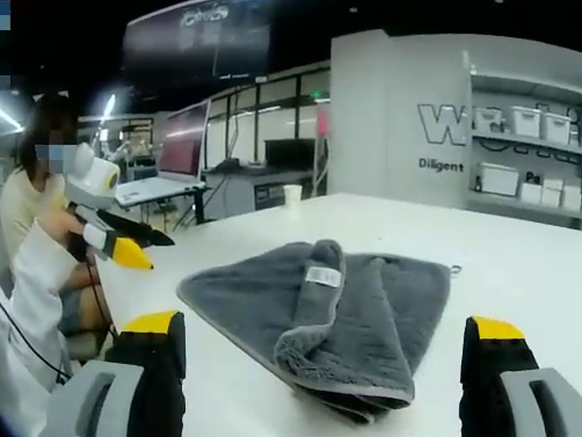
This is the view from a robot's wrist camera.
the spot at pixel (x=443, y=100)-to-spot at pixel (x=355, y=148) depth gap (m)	0.7
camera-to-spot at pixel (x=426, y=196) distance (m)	2.4
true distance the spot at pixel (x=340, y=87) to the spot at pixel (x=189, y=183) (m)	2.6
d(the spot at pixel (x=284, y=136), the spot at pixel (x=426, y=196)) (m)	2.6
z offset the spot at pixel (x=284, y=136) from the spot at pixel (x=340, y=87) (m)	1.4
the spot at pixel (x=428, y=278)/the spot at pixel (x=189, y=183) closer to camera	spot at pixel (x=428, y=278)
